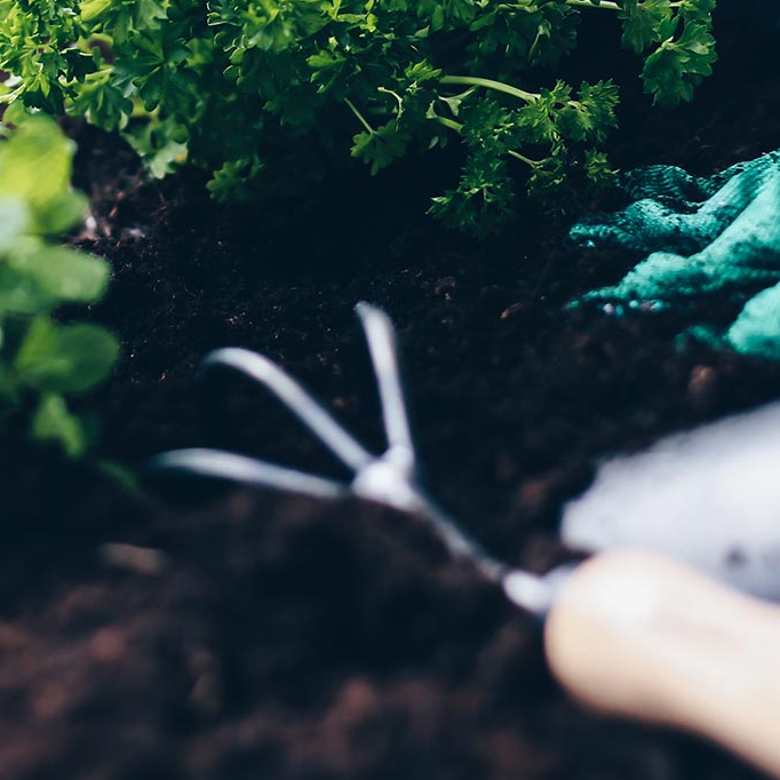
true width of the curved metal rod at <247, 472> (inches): 0.3
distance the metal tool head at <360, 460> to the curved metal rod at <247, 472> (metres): 0.030
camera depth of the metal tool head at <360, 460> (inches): 21.7
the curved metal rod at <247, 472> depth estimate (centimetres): 54.2
